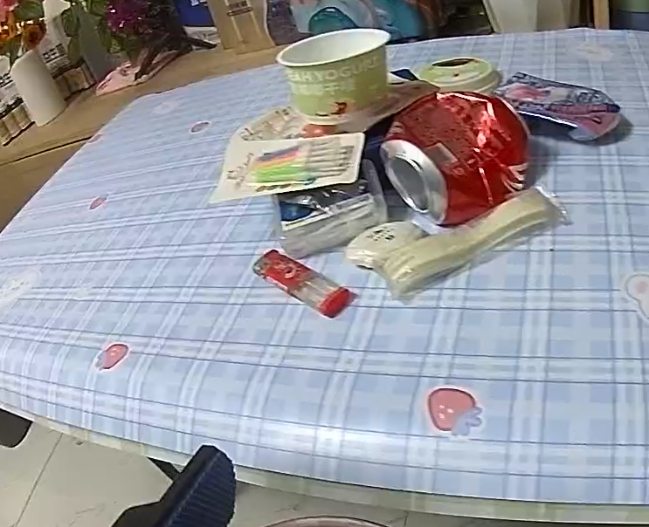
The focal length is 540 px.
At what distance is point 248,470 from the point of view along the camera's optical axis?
29.9 centimetres

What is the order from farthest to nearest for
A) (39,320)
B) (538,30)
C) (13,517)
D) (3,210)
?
(3,210), (13,517), (538,30), (39,320)

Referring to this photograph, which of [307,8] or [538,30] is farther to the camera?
[307,8]

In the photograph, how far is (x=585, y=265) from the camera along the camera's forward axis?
30.1cm

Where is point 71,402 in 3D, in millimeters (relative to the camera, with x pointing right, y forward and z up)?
(-205, 382, -102)

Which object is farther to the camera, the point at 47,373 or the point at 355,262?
the point at 47,373

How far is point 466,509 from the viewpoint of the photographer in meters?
0.24

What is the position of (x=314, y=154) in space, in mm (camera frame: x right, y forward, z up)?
(-9, 382, 77)

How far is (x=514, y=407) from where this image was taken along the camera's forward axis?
0.813 feet

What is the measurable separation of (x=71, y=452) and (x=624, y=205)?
1114 millimetres

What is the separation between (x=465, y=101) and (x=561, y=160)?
92mm

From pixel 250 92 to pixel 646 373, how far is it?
629 mm

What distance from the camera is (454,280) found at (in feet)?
1.08

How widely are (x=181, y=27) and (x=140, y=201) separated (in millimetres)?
773

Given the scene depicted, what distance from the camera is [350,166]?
1.229ft

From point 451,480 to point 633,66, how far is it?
1.590ft

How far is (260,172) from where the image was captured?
1.275 feet

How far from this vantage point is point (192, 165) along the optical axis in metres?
0.59

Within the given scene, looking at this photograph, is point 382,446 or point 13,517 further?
point 13,517

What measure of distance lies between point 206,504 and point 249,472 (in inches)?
8.45

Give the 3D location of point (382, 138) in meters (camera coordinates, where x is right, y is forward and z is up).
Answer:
(0.042, 0.407, 0.097)

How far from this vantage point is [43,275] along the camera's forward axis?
1.745ft

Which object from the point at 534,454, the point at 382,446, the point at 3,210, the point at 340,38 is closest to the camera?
the point at 534,454
